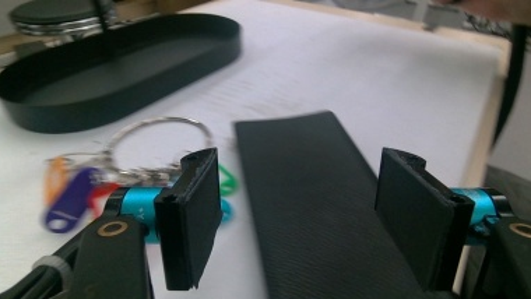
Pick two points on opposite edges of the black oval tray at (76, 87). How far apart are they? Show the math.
Actual size ≈ 25.4 cm
Edge pixels: (5, 108), (240, 37)
Size in pixels = √((240 - 5)² + (108 - 37)²) = 245 px
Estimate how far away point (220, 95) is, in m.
0.334
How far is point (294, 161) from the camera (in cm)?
24.0
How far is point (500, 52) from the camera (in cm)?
43.0
